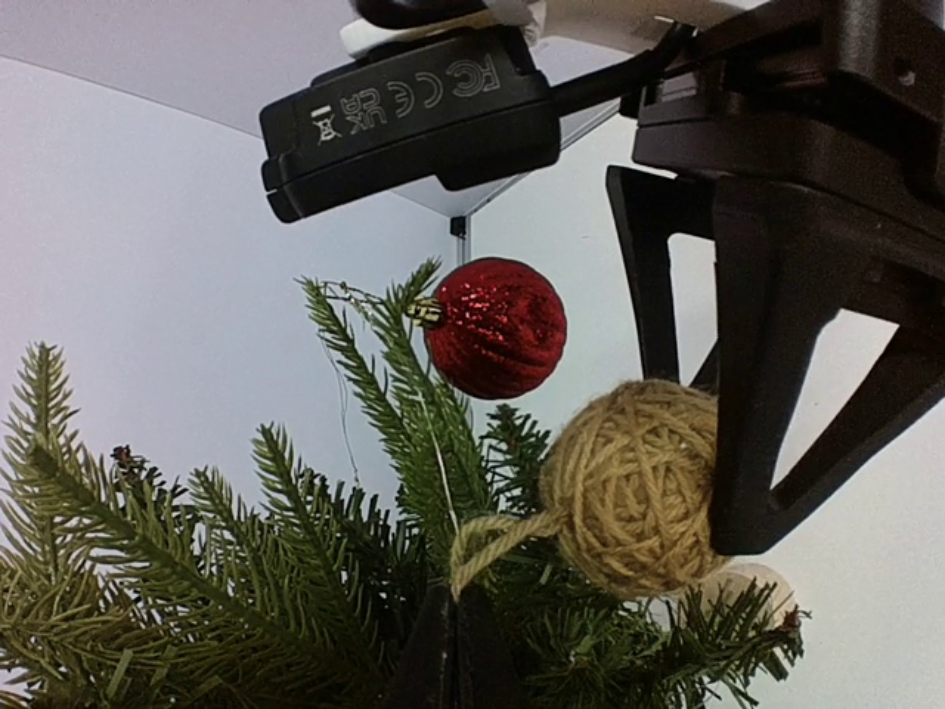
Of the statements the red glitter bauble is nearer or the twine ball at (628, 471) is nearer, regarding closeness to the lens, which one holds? The twine ball is nearer
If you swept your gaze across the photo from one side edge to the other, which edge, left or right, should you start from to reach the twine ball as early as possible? Right
